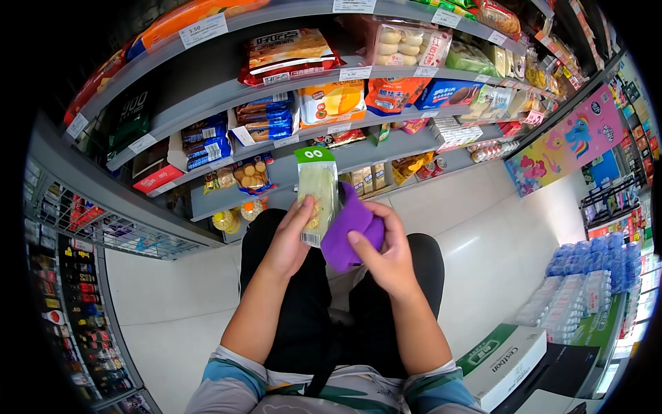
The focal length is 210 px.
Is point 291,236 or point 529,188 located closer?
point 291,236

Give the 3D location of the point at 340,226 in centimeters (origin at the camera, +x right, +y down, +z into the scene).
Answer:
(-0.8, 2.4, 27.9)

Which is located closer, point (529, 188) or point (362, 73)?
point (362, 73)

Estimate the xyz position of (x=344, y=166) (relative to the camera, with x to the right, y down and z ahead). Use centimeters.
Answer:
(-0.8, -12.4, 64.0)

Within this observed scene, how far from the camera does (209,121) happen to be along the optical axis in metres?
0.34

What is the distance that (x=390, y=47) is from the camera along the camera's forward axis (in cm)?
25.3

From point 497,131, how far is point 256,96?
1.20 m

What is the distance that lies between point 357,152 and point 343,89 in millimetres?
303

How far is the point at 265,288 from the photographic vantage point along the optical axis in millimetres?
289

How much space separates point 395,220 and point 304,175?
5.94 inches

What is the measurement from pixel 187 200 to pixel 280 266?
59.2cm

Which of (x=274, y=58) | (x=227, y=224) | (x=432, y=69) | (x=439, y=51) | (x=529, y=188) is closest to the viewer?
(x=274, y=58)

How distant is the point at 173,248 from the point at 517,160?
86.18 inches

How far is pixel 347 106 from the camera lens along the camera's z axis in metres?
0.40

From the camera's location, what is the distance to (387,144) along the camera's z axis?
0.70 m

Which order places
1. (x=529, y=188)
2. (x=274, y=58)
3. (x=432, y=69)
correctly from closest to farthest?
(x=274, y=58), (x=432, y=69), (x=529, y=188)

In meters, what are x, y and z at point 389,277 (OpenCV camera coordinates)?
(0.058, 0.096, 0.276)

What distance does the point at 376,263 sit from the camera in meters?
0.27

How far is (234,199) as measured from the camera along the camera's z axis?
22.61 inches

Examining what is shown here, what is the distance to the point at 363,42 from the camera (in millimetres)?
289

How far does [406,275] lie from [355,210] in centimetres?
11.9

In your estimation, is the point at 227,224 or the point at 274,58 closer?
the point at 274,58

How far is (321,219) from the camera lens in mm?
303
